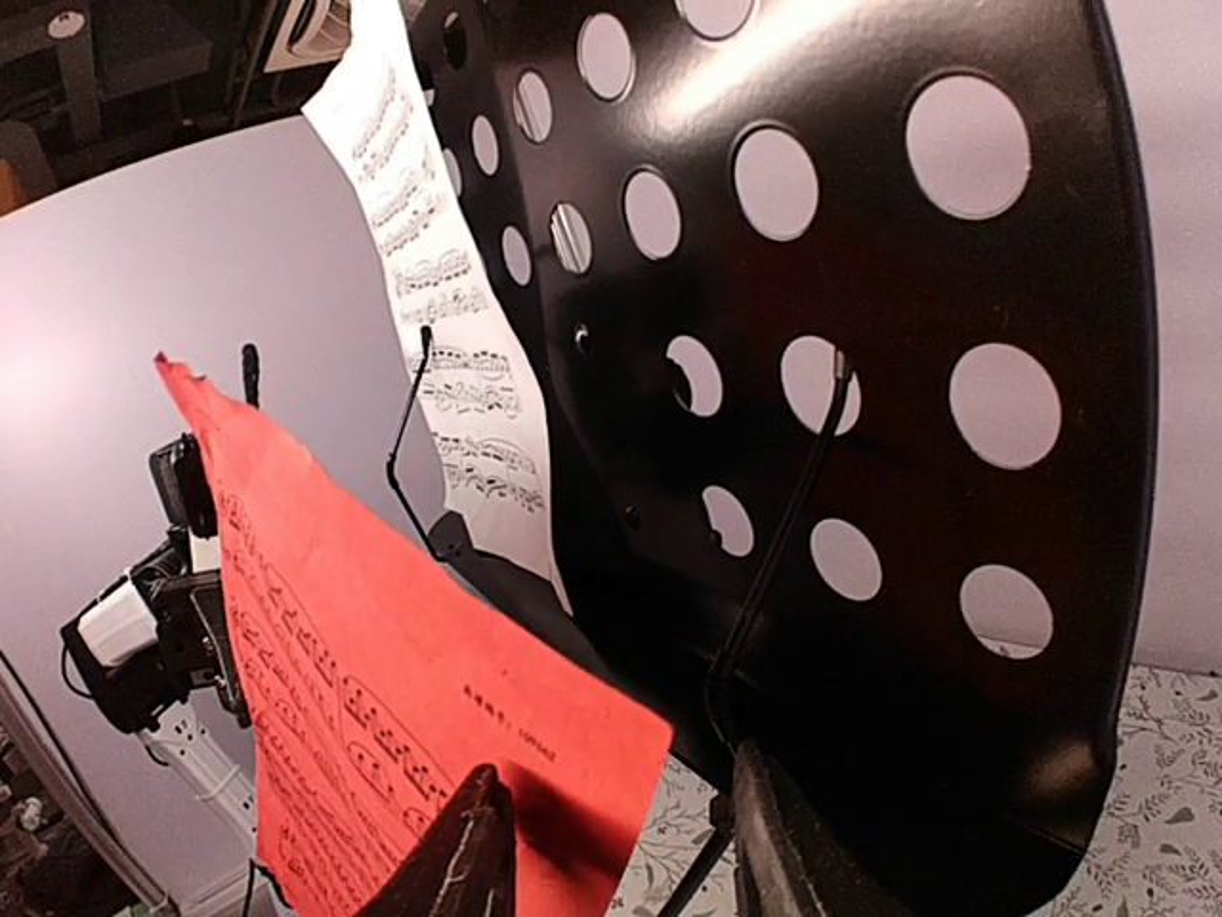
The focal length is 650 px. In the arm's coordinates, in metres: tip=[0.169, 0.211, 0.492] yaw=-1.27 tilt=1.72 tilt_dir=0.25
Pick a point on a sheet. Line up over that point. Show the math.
Sheet: at (482, 396)
Where the gripper would land: (622, 788)
Gap right in the picture ≈ -0.054 m
Gap up in the picture ≈ 0.229 m
Picture right, in the arm's axes = (cos(yaw), sin(yaw)) = (cos(-1.27), sin(-1.27)) = (0.296, -0.955)
Picture up, in the arm's axes = (-sin(yaw), cos(yaw)) = (0.955, 0.296)
Move = gap right * picture right + gap up * picture up = -0.054 * (0.296, -0.955) + 0.229 * (0.955, 0.296) = (0.203, 0.119) m
Goal = tip + move = (0.169, 0.211) + (0.203, 0.119) = (0.372, 0.330) m
Distance to move = sqrt(0.203^2 + 0.119^2) = 0.235 m
Already lined up (within 0.02 m)? 0.235 >= 0.02, so no
